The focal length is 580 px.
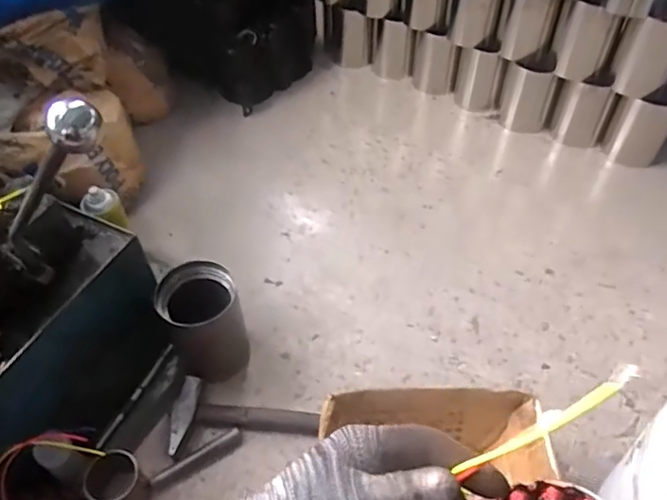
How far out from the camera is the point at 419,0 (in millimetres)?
1310

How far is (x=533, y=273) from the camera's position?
1080mm

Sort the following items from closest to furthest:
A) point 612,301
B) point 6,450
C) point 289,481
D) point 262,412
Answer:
point 289,481 → point 6,450 → point 262,412 → point 612,301

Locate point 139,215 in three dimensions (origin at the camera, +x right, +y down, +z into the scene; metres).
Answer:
(-0.394, -0.069, 1.168)

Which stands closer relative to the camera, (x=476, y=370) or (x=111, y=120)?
(x=476, y=370)

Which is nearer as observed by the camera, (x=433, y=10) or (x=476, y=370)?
(x=476, y=370)

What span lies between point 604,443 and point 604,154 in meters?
0.710

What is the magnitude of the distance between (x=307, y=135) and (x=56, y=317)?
0.772 m

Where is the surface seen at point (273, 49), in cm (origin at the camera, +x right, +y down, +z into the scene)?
(-14.1, -47.5, 136.4)

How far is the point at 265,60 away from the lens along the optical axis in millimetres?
1360

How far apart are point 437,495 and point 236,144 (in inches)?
42.71

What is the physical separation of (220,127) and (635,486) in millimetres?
1068

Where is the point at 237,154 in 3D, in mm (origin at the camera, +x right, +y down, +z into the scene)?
(-211, -211, 1271)

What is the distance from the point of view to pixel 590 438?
33.49 inches

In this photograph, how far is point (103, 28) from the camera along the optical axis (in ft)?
4.028

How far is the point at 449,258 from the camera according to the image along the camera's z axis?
3.610 feet

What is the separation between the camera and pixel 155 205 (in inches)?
46.59

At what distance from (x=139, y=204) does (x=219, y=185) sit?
0.169 metres

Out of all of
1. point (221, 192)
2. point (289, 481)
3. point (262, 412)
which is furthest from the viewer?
point (221, 192)

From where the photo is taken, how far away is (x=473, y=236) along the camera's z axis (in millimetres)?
1156

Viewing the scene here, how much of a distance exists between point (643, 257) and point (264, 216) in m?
0.723

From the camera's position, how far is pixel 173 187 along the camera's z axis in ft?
3.954
